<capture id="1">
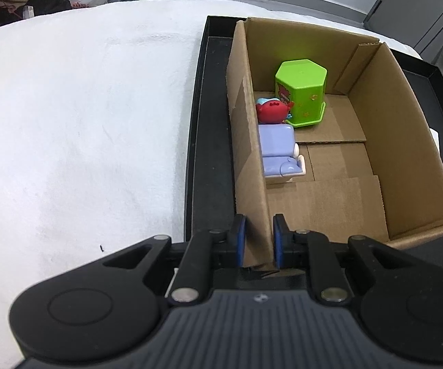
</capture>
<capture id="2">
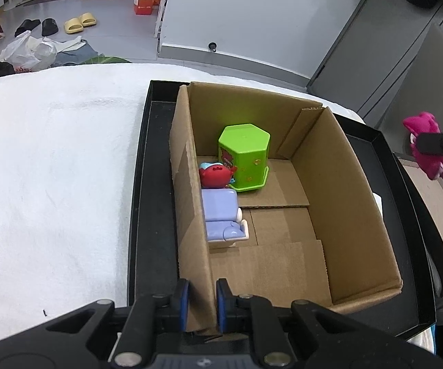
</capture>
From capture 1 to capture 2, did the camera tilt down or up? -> up
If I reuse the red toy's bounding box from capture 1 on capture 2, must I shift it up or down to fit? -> down
